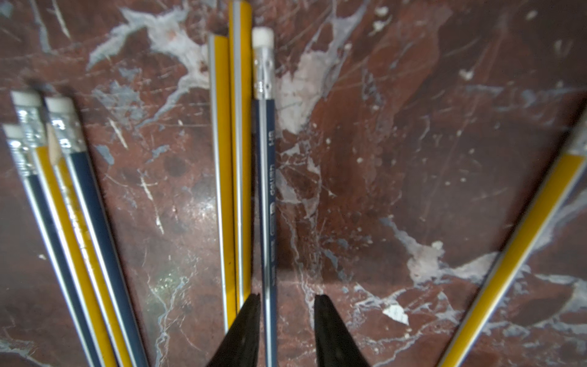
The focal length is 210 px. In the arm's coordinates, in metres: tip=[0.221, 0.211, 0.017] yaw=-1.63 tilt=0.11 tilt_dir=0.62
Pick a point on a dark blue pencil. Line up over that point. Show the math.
Dark blue pencil: pixel (269, 206)
Spot straight below the gripper: (290, 279)
Offset right in the picture ≈ -0.009 m
Offset up in the picture ≈ 0.043 m
Picture right, in the arm's axes = (cos(yaw), sin(yaw)) = (cos(-1.63), sin(-1.63)) = (-0.059, -0.998)
Picture up, in the arm's axes = (-sin(yaw), cos(yaw)) = (0.998, -0.059)
Move = offset right × picture right + offset up × picture up = -0.009 × (-0.059, -0.998) + 0.043 × (0.998, -0.059) = (0.043, 0.006) m
New position = tip + move = (0.221, 0.211) + (0.043, 0.006) = (0.264, 0.217) m
Distance to move = √(0.043² + 0.006²) = 0.043 m
Lined up already (within 0.02 m)? 0.043 ≥ 0.02, so no
